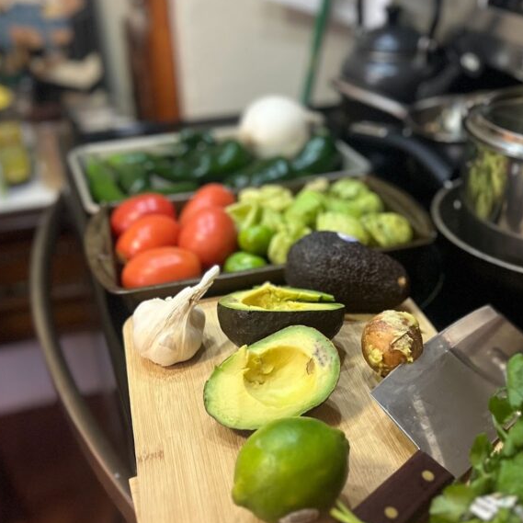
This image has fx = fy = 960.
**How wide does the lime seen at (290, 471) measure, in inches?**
My estimate is 2.3 in.

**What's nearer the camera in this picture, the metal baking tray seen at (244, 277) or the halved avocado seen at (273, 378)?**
It's the halved avocado.

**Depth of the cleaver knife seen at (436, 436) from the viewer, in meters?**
It's roughly 0.605 m from the lens.

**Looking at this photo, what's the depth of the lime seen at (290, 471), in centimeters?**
Close to 53.5 cm.

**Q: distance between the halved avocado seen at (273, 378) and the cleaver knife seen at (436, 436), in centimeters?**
~11.7 cm

